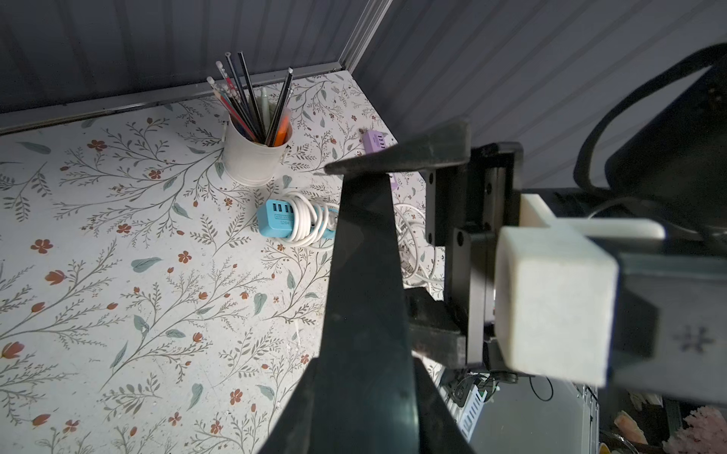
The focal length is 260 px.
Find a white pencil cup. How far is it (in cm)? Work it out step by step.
Location: (251, 161)
Edge pixels: (221, 155), (284, 152)
Apparent size = √((284 − 221)² + (155 − 152)²) = 63 px
Physical size ≈ 10.5 cm
Distance = focal length × physical size / apparent size = 260 × 10.5 / 63 = 43.3 cm
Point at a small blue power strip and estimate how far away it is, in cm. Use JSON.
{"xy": [276, 218], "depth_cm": 40.3}
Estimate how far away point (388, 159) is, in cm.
13.8
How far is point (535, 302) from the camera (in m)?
0.067
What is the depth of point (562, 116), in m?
0.537
